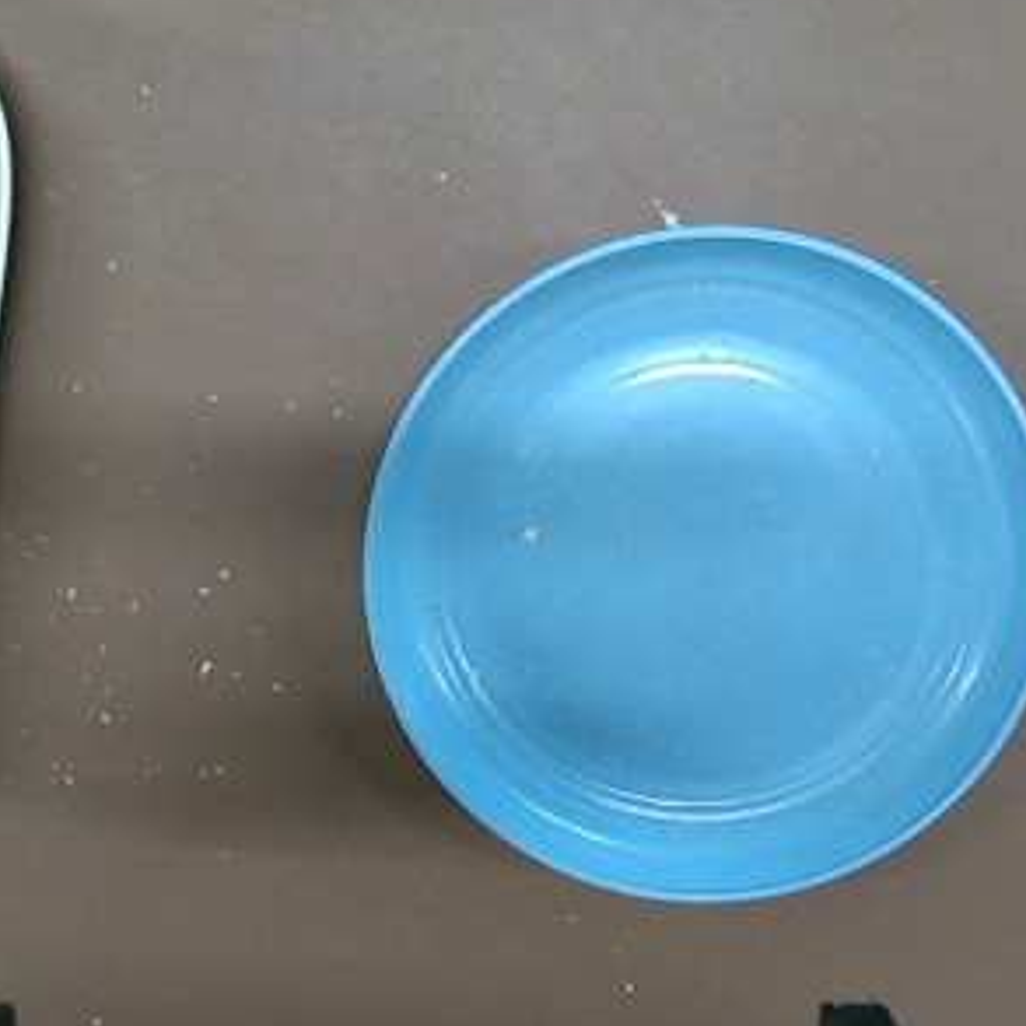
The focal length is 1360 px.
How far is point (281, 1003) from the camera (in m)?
0.442
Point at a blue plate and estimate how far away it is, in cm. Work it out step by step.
Position in the image: (712, 537)
Edges: (712, 229), (712, 898)
Apparent size = 898 - 229 = 669 px
Real size: about 19.6 cm
Distance from the camera = focal length * real size / apparent size = 1360 * 19.6 / 669 = 39.8 cm
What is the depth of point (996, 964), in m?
0.437
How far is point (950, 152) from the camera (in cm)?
38.9
